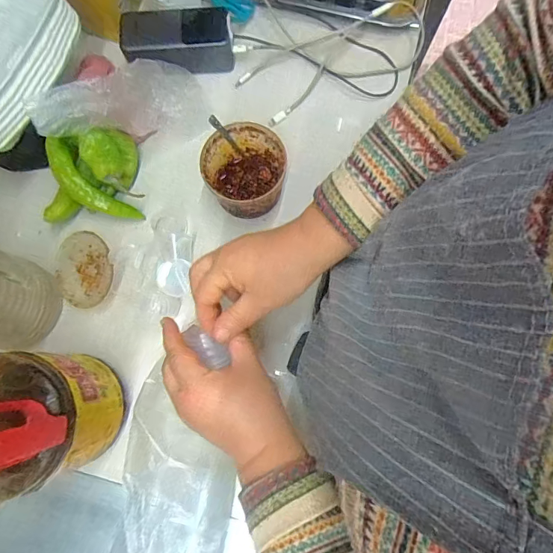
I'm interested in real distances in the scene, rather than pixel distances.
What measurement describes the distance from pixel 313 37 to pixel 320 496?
0.51 meters

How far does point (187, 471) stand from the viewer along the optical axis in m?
0.38

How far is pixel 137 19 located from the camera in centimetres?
49.1

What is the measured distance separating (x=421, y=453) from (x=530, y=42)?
0.23 m

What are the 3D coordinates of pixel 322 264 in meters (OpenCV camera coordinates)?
(0.035, -0.009, 0.314)

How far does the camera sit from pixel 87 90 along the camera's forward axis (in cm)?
41.4

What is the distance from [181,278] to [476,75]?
1.021ft

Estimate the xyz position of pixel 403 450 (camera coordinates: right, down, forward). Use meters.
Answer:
(0.056, 0.077, 0.186)

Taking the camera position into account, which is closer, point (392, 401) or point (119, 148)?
point (392, 401)

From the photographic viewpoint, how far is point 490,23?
0.25m

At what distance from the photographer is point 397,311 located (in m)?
0.23

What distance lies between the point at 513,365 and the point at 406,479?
0.07 metres

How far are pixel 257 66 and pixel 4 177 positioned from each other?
0.35 m

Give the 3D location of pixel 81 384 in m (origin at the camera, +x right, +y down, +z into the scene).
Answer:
(-0.168, 0.093, 0.359)

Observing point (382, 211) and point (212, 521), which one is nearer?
point (382, 211)

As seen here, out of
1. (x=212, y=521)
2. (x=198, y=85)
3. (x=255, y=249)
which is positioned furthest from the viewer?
(x=198, y=85)

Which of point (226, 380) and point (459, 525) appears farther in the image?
point (226, 380)

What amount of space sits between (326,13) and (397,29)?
92 mm

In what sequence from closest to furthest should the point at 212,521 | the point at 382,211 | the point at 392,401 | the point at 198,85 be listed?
the point at 392,401 < the point at 382,211 < the point at 212,521 < the point at 198,85

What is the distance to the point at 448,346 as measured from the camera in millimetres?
183

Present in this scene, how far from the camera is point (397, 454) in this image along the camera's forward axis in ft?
0.62

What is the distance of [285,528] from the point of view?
0.920 ft

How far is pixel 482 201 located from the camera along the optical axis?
0.554 ft
